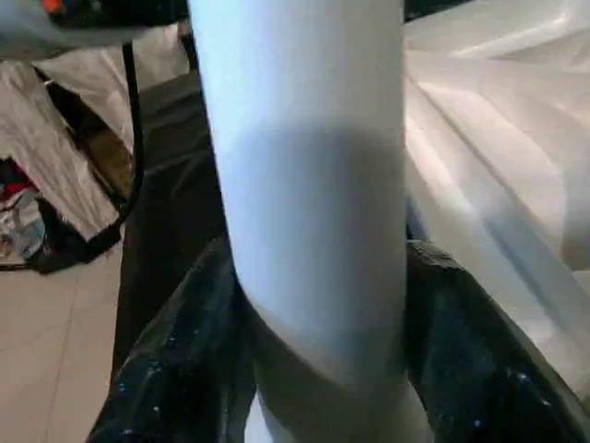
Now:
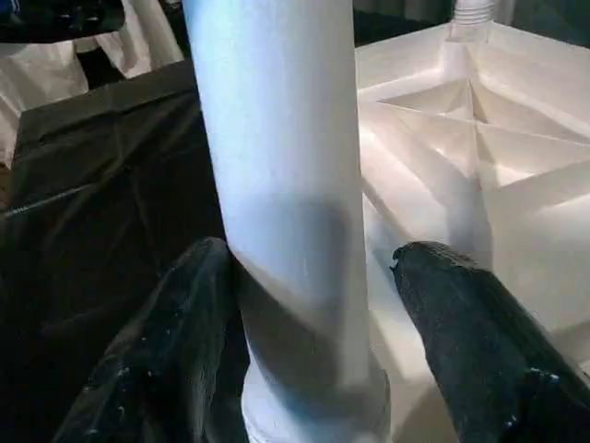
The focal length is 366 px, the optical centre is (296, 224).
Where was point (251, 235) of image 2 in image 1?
moved
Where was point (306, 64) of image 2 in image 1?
moved
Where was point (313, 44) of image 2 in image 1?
out of view
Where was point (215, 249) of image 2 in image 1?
on the gripper
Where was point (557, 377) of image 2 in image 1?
on the gripper
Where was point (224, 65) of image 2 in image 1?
moved
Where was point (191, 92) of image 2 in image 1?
hidden
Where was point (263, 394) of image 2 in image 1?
moved
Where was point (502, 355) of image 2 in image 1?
on the gripper
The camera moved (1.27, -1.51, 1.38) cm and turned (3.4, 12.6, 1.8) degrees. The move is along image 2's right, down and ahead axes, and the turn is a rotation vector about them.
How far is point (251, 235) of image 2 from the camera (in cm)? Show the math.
In image 1: it moved, so can't triangulate
Depth ≈ 8.7 cm
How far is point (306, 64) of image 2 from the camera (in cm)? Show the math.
In image 1: it moved, so can't triangulate
Depth ≈ 7.3 cm
